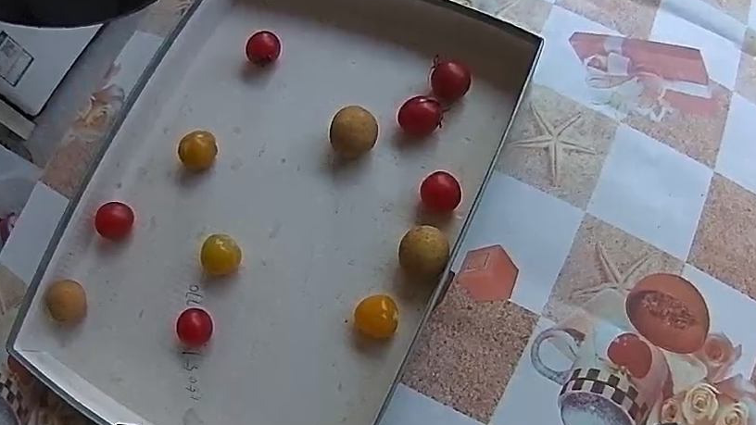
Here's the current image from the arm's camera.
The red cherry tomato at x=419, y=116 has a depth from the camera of 30 cm.
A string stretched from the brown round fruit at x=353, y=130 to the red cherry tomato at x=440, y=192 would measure 6 cm.
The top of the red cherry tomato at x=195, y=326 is 2 cm above the table.
